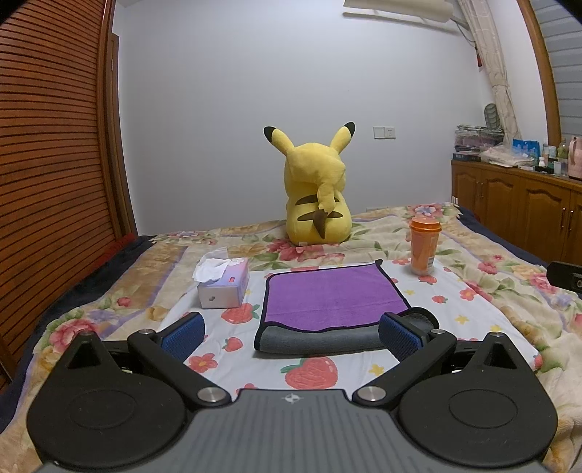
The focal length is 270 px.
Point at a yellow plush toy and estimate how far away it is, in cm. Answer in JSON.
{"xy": [318, 212], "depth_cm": 87.5}
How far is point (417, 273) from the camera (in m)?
0.640
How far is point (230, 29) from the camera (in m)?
1.441
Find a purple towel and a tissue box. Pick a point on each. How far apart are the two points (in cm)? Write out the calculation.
Purple towel: pixel (350, 296), depth ≈ 56.8 cm
Tissue box: pixel (225, 293), depth ≈ 55.1 cm
Gap across the image ≈ 26.5 cm
Depth gap = 56.8 − 55.1 = 1.7 cm
Distance = √(gap across the image² + depth gap²) = √(26.5² + 1.7²) = 26.6 cm
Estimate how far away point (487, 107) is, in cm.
158.6
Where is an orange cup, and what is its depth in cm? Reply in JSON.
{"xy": [425, 229], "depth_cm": 58.7}
